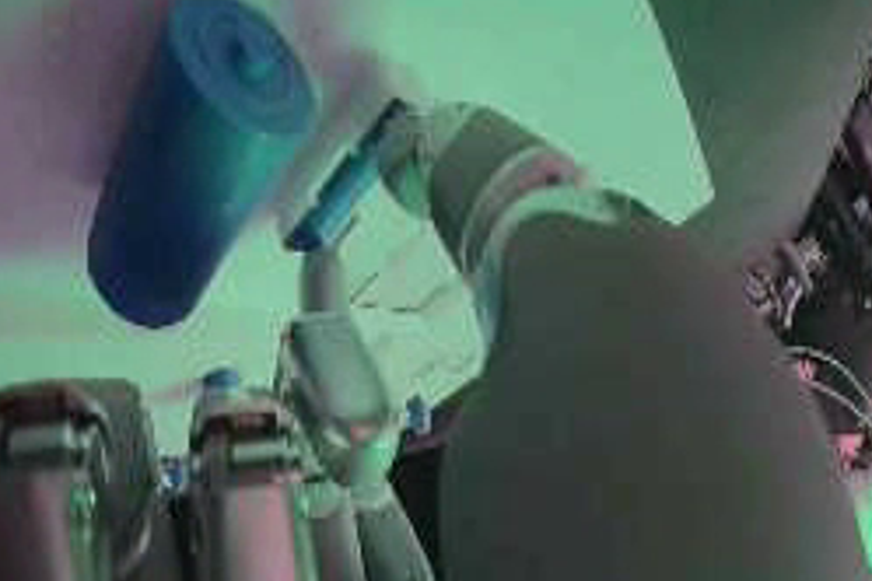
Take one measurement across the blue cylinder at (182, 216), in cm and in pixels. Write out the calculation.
Actual span ≈ 6.5 cm
Endpoints: (140, 327), (261, 13)
Span in pixels = √((261 − 140)² + (327 − 13)²) = 337 px
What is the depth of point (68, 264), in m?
0.111
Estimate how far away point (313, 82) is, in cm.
11.0
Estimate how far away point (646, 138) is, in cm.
20.2
